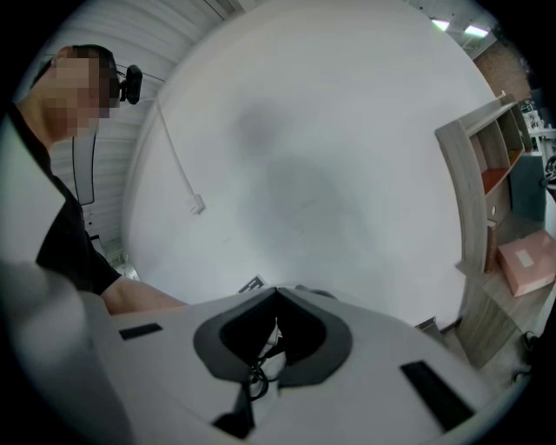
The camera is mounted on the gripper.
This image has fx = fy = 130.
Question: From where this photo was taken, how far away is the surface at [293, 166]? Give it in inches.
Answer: 18.4 inches

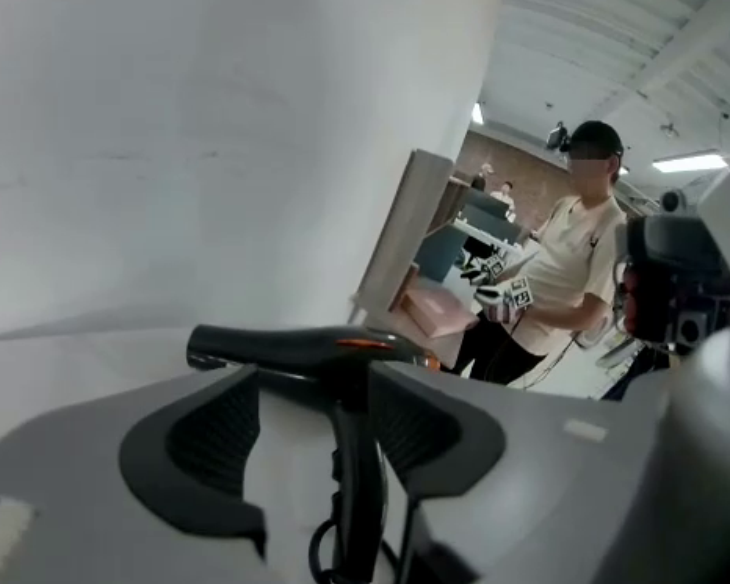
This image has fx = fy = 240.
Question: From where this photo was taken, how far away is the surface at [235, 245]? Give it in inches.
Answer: 13.0 inches

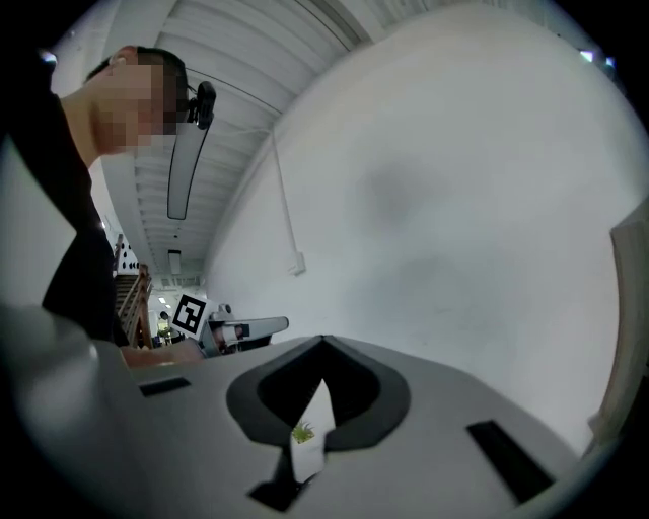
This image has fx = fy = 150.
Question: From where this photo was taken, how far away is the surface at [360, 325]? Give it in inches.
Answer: 19.2 inches

